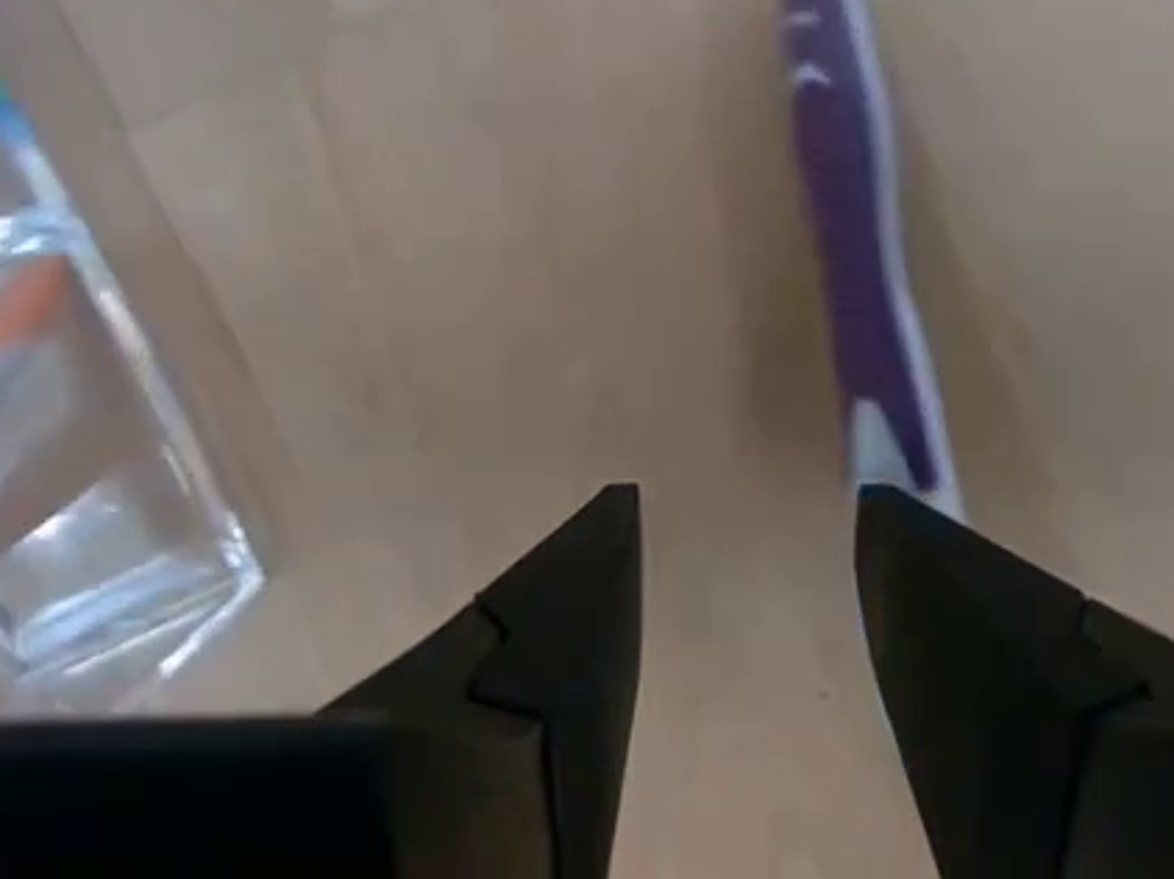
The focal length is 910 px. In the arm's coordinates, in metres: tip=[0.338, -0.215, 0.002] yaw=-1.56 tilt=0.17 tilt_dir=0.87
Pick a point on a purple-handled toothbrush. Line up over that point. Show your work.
Purple-handled toothbrush: pixel (855, 268)
Where the gripper would land: (765, 495)
Error right in the picture ~ 0.010 m
Error up in the picture ~ 0.030 m
Picture right, in the arm's axes = (cos(yaw), sin(yaw)) = (cos(-1.56), sin(-1.56)) = (0.011, -1.000)
Picture up, in the arm's axes = (-sin(yaw), cos(yaw)) = (1.000, 0.011)
Move = error right * picture right + error up * picture up = 0.010 * (0.011, -1.000) + 0.030 * (1.000, 0.011) = (0.030, -0.010) m
Target = tip + move = (0.338, -0.215) + (0.030, -0.010) = (0.368, -0.225) m
Length of the move = sqrt(0.030**2 + (-0.010)**2) = 0.032 m
Lined up before moving (within 0.02 m)? 0.032 >= 0.02, so no
